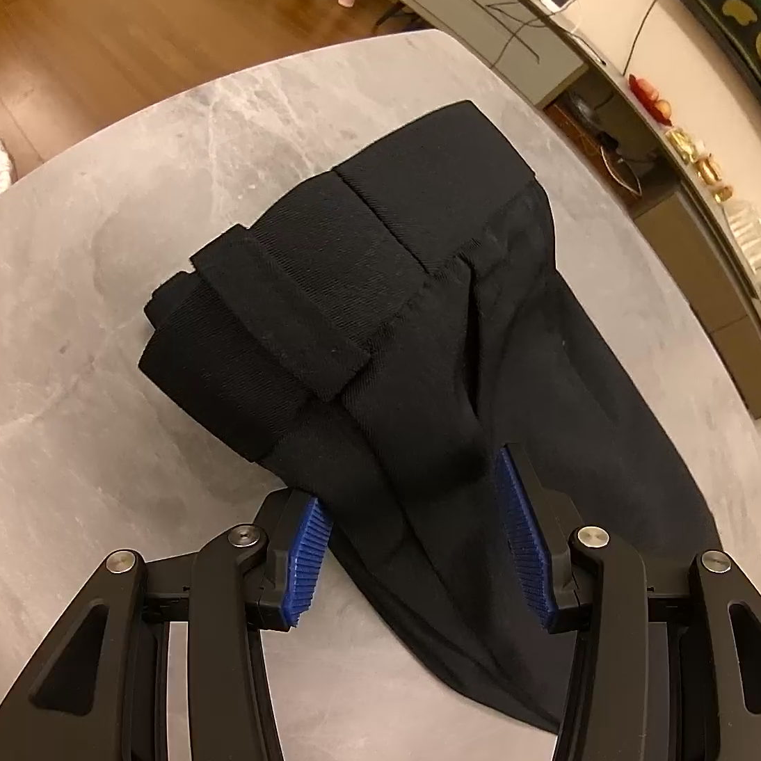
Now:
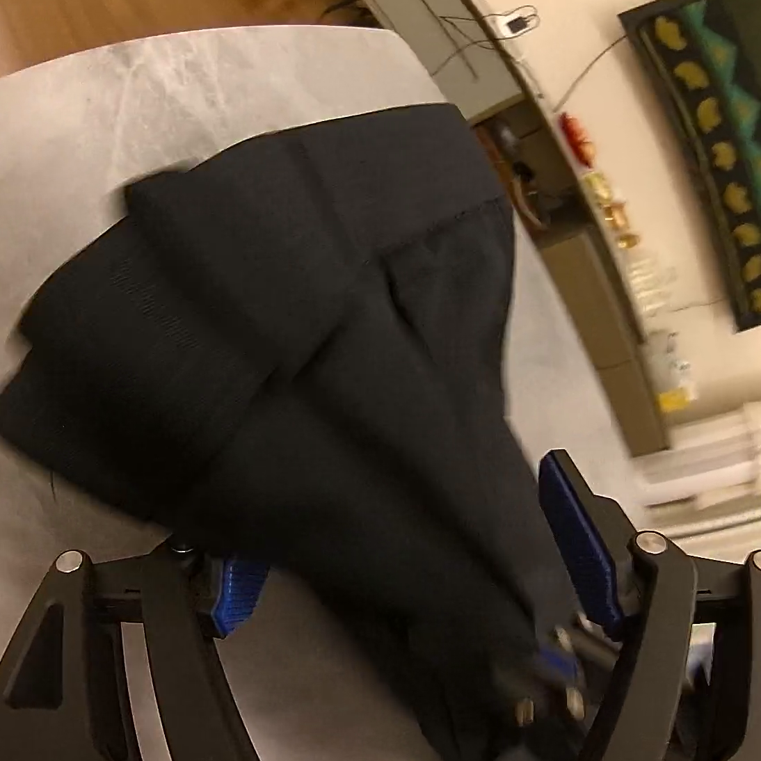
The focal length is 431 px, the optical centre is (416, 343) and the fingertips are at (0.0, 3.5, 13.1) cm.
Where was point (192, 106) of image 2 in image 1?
[270, 126]
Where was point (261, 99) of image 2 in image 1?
[330, 111]
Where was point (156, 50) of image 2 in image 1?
[227, 87]
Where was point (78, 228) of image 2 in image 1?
[195, 233]
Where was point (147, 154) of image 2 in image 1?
[241, 169]
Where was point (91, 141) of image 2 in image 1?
[191, 166]
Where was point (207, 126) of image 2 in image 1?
[288, 139]
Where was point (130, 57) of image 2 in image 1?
[206, 97]
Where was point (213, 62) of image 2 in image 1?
[280, 88]
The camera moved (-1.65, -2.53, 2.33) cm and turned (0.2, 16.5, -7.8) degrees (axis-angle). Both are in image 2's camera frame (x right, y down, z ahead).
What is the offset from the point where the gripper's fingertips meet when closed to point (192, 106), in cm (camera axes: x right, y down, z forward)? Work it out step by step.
Match in image 1: (270, 126)
Lens distortion: too large to triangulate
Depth by eye ≈ 17.0 cm
Right of the camera ≈ -11.2 cm
Down from the camera ≈ -11.9 cm
Offset = (right, down, depth) - fingertips = (-11.2, -11.9, 17.0) - (0.0, 3.5, 13.1) = (-11.2, -15.4, 3.9) cm
Is that point where the fingertips would close? no
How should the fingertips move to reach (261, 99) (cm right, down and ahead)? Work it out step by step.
Match in image 1: (330, 111)
Lens distortion: too large to triangulate
Depth by eye ≈ 21.1 cm
Right of the camera ≈ -9.0 cm
Down from the camera ≈ -14.3 cm
Offset = (right, down, depth) - fingertips = (-9.0, -14.3, 21.1) - (0.0, 3.5, 13.1) = (-9.0, -17.8, 8.0) cm
Is that point where the fingertips would close? no
